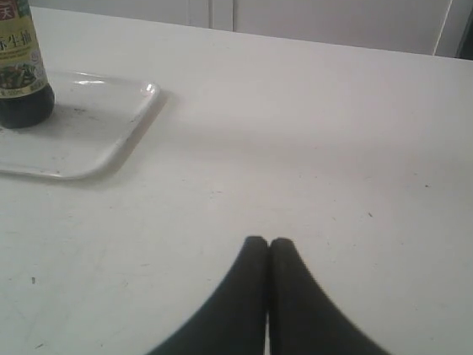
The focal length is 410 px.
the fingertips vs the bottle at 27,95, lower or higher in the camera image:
lower
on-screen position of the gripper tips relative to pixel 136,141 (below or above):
below
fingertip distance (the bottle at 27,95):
38.5cm
